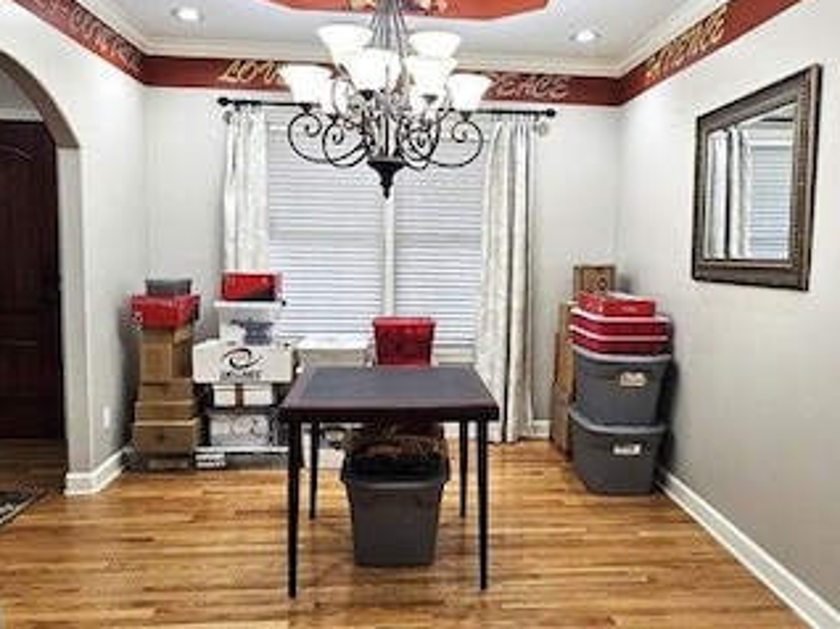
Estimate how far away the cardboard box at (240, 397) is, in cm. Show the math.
Edge pixels: (211, 395), (277, 395)
Physical span ≈ 39.0 cm
Span in the image = 277 − 211 = 66 px
Focal length ≈ 720 px
Distance from the camera = focal length × physical span ÷ span in the image = 720 × 39.0 ÷ 66 = 425.5 cm
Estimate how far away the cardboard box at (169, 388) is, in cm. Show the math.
Edge pixels: (137, 389), (194, 388)
Physical span ≈ 33.0 cm
Span in the image = √((194 − 137)² + (389 − 388)²) = 57 px
Distance from the camera = focal length × physical span ÷ span in the image = 720 × 33.0 ÷ 57 = 416.8 cm
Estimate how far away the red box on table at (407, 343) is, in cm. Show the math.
Edge pixels: (372, 340), (435, 340)
Physical span ≈ 33.0 cm
Span in the image = 435 − 372 = 63 px
Distance from the camera = focal length × physical span ÷ span in the image = 720 × 33.0 ÷ 63 = 377.1 cm
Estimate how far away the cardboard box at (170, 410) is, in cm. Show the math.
Edge pixels: (134, 407), (199, 410)
Physical span ≈ 37.6 cm
Span in the image = √((199 − 134)² + (410 − 407)²) = 65 px
Distance from the camera = focal length × physical span ÷ span in the image = 720 × 37.6 ÷ 65 = 416.5 cm
